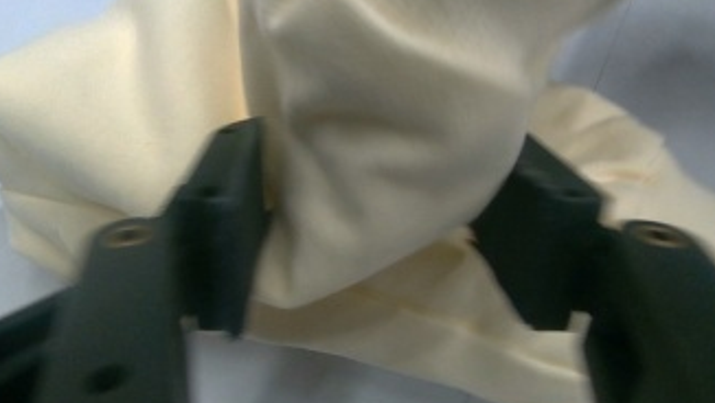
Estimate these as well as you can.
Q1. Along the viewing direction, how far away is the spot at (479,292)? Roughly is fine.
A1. 12 cm

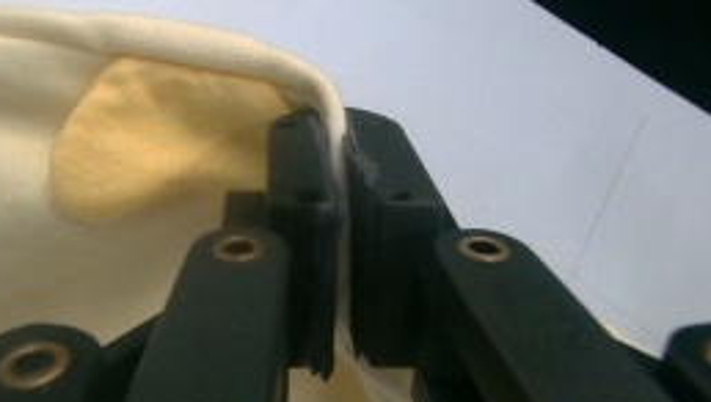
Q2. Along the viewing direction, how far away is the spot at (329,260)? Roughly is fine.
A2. 9 cm

